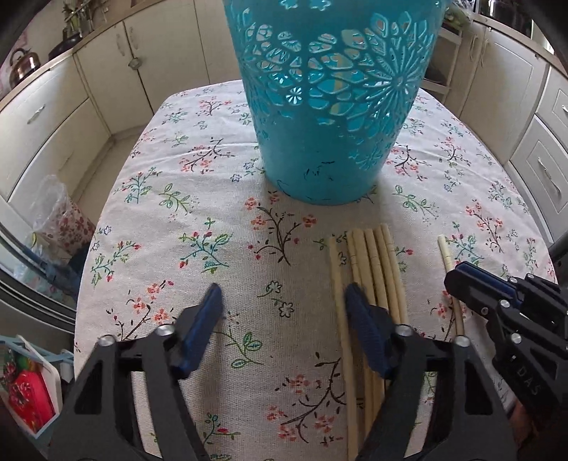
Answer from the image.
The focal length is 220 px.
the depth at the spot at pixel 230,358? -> About 102 mm from the camera.
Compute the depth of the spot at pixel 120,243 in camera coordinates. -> Roughly 143 mm from the viewpoint.
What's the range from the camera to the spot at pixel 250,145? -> Maybe 199 mm.
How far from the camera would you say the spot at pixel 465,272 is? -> 100 mm from the camera.
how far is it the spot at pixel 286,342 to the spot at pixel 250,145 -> Roughly 173 mm.
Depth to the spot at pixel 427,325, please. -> Roughly 105 mm from the viewpoint.
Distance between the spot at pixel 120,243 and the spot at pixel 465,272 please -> ~251 mm
